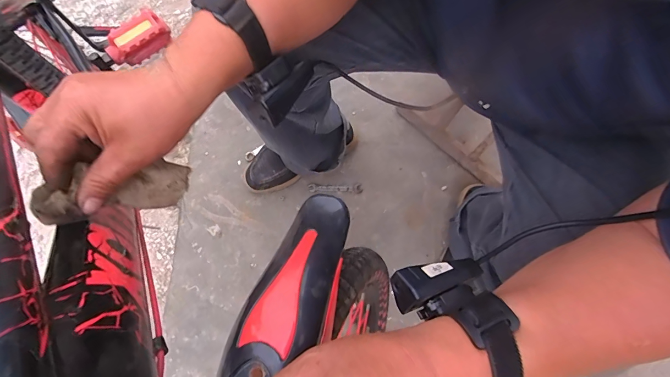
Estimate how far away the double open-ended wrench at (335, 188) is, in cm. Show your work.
Edges: (308, 188), (363, 189)
True span across the view ≈ 12.0 cm
Span in the image = √((363 − 308)² + (189 − 188)²) = 55 px
Focal length ≈ 350 px
Depth = focal length × true span / span in the image = 350 × 12.0 / 55 = 76.4 cm
